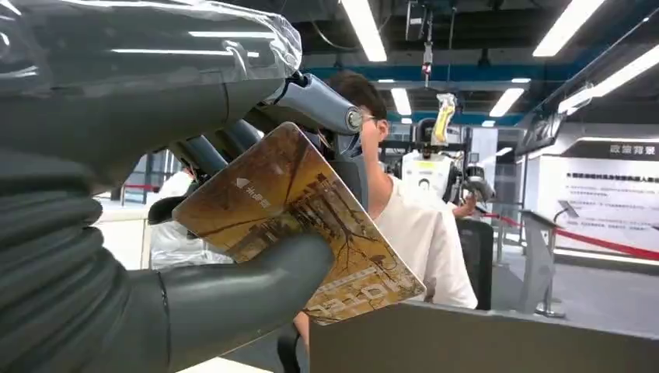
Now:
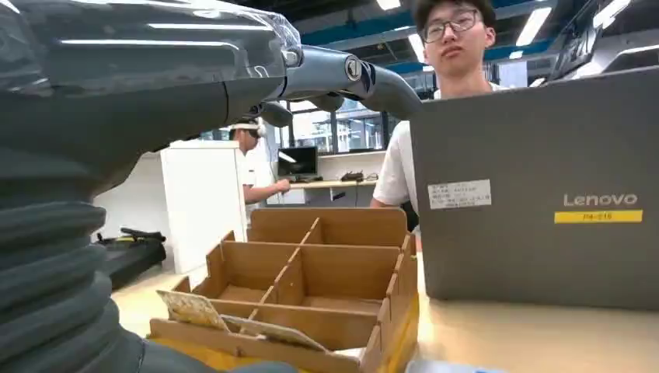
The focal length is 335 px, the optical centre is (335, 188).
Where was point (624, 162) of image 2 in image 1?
out of view
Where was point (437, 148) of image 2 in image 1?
[343, 350]
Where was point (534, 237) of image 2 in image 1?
out of view
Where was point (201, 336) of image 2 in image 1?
out of view
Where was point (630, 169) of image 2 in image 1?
out of view
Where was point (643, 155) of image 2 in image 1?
out of view
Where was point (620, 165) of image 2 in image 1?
out of view
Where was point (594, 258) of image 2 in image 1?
out of view
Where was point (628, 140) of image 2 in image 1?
out of view
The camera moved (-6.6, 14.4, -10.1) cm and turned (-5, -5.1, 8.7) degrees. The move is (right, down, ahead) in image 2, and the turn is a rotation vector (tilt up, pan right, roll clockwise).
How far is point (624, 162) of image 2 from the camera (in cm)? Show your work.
Match in image 1: out of view, so can't triangulate
Depth ≈ 32.0 cm
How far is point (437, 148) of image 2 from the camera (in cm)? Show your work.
Match in image 1: (343, 350)
Lens distortion: small
Corrected for the turn = (343, 350) rotated by (5, 5.1, -8.7) degrees = (394, 312)
Shift in y = 312 - 148 = 164 px
Pixels from centre = 312 - 188 = 124 px
Depth = (focal length * move down - pixels from centre * move ahead) / shift = (335 * 14.4 - 124 * (-10.1)) / 164 = (4824 - (-1252.4)) / 164 = 6076.4 / 164 = 37.1 cm
